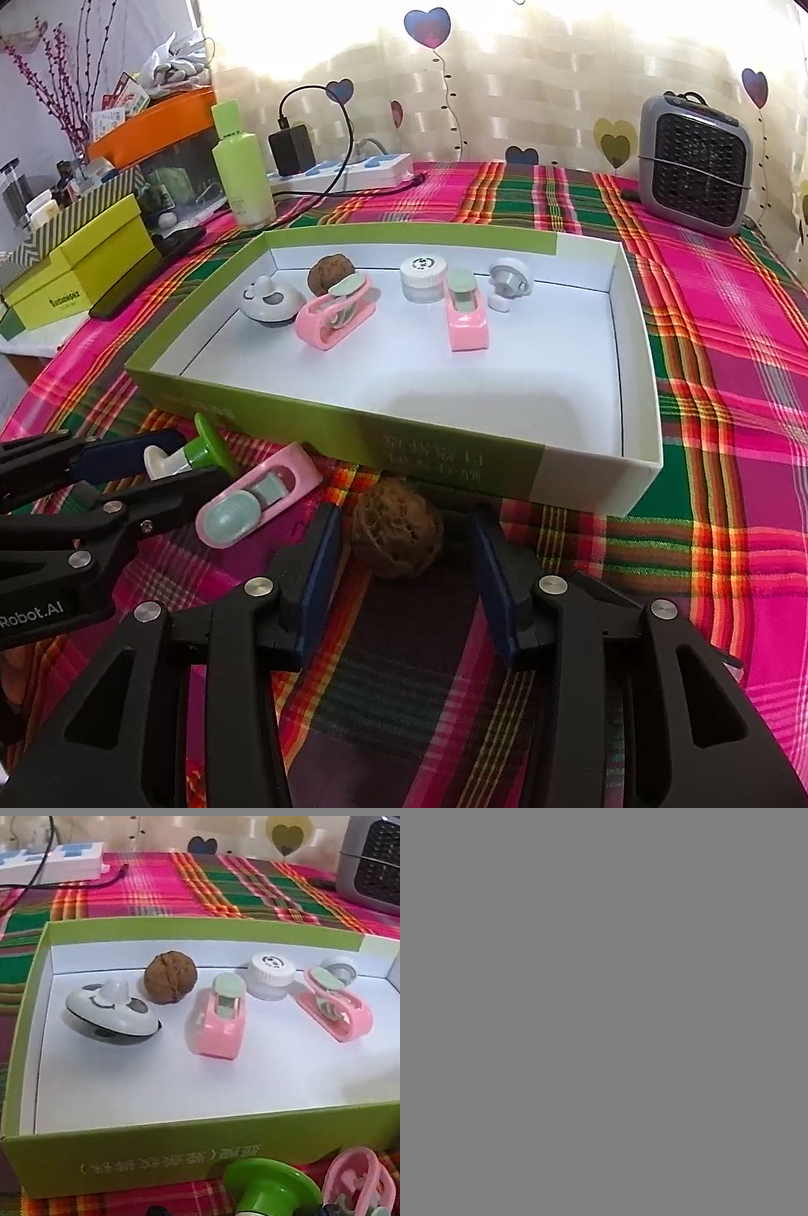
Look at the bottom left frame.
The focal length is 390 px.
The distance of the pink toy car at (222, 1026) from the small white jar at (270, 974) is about 6.0 cm.
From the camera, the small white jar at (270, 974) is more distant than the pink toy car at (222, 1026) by 4.5 cm.
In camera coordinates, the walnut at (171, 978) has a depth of 20.0 cm.
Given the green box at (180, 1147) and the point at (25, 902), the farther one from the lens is the point at (25, 902).
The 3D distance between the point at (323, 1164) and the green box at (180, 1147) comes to 6.2 cm.
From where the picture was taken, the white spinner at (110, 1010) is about 16.8 cm away.
